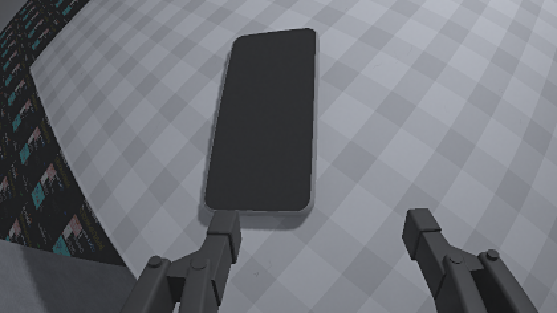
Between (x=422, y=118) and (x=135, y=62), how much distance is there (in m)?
0.269

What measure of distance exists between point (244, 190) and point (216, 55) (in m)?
0.132

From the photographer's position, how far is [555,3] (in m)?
0.199

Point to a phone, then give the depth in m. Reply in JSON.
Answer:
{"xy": [267, 126], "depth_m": 0.205}

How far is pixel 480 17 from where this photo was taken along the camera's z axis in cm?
21.1

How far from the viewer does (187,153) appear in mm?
223

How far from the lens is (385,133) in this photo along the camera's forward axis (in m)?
0.192

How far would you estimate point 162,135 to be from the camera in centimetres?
23.7

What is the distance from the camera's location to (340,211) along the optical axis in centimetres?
18.0

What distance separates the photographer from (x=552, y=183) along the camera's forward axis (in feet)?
0.485

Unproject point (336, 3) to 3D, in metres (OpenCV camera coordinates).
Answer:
(0.050, -0.137, 0.251)

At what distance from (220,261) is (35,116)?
79.99 inches

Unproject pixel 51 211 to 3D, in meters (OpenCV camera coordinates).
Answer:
(-1.041, 0.237, 1.138)

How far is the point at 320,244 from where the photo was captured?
0.574ft
